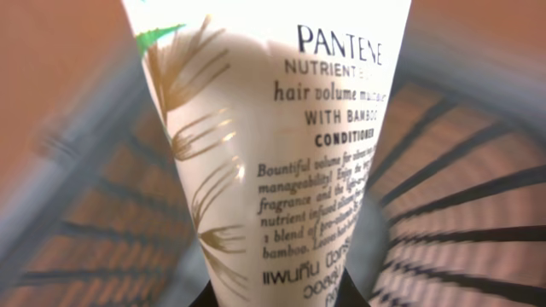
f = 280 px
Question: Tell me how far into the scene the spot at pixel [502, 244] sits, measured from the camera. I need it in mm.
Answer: 182 mm

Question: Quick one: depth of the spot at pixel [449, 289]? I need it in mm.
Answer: 209 mm

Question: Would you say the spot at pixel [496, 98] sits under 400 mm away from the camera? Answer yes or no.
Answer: Yes

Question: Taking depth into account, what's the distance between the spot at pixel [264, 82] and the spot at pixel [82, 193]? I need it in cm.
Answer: 19.9 cm

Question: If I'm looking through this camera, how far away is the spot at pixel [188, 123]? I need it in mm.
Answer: 54 mm

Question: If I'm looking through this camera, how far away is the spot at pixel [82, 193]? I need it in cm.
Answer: 19.4 cm

